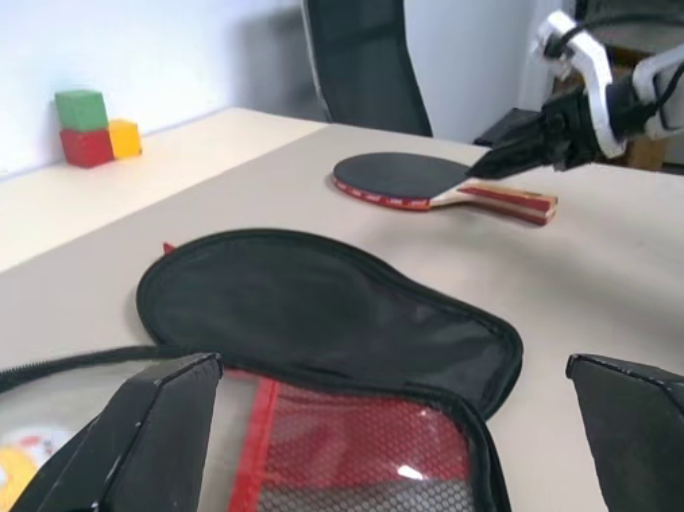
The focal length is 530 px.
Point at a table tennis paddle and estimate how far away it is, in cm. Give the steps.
Location: (400, 192)
Opposite edges: (334, 173), (556, 198)
Span in pixels = sqrt((556 - 334)^2 + (198 - 173)^2) = 223 px
Real span: about 23.6 cm
Distance = focal length * real span / span in pixels = 530 * 23.6 / 223 = 56.1 cm
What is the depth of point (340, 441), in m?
0.250
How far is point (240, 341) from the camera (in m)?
0.323
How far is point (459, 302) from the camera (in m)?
0.372
